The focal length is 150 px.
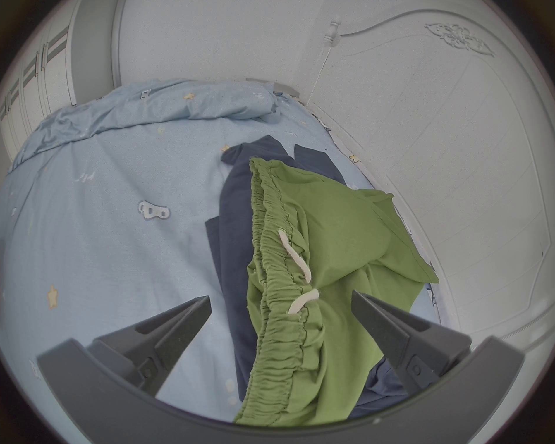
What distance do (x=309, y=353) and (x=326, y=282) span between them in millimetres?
86

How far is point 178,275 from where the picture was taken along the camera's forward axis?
158mm

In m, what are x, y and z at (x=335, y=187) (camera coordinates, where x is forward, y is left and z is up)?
(0.249, -0.100, 0.059)

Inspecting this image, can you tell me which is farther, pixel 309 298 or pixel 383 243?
pixel 383 243

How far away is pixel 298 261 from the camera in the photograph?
0.133m

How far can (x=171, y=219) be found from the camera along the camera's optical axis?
193 mm

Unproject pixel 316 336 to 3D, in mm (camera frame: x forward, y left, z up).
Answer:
(97, -30, -87)

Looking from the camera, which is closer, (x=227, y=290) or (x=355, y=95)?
(x=227, y=290)

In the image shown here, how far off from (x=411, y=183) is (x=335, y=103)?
491 millimetres

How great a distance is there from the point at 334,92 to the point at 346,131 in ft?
0.753

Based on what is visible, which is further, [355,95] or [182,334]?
[355,95]

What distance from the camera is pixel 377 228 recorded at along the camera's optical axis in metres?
0.227

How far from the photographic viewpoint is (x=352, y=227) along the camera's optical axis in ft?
0.676

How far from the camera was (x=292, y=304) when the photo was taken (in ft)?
0.333

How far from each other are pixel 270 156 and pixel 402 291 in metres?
0.355

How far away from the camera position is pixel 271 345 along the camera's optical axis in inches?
3.40

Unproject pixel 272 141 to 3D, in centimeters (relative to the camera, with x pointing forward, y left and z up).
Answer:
(36.0, 1.3, 20.7)

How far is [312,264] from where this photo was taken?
168 mm

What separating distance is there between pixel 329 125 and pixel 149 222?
740 mm

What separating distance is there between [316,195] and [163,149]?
1.087ft

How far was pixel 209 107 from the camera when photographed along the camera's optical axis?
35.9cm

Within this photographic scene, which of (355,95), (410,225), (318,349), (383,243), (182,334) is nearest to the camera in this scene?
(182,334)

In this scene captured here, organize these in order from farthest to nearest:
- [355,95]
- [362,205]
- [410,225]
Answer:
1. [355,95]
2. [410,225]
3. [362,205]
